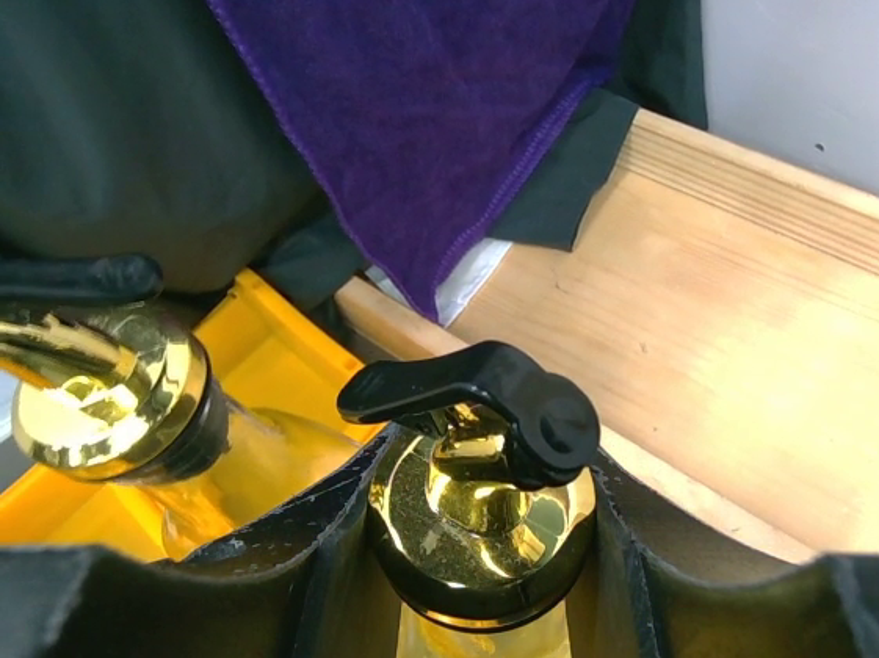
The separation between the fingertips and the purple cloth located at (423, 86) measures 21 centimeters.
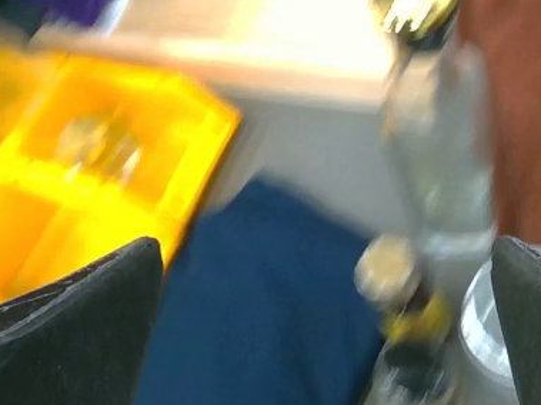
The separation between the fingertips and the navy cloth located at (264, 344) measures 28 centimeters.
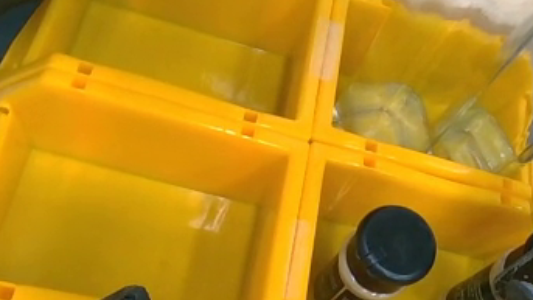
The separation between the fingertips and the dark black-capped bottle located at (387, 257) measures 14 centimeters.
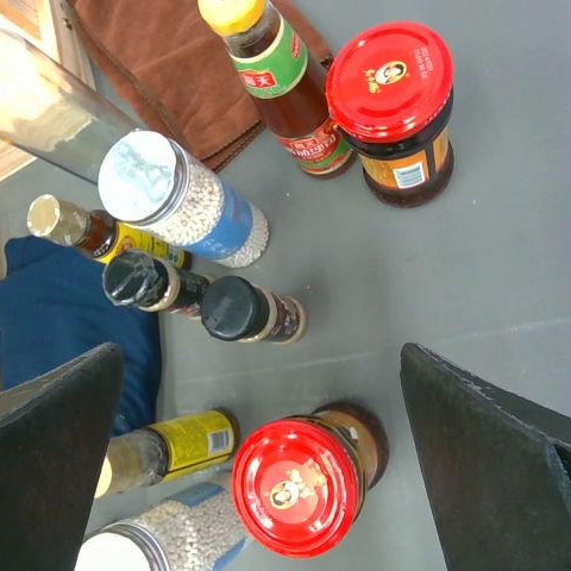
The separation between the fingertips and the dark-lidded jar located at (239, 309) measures 14 centimeters.
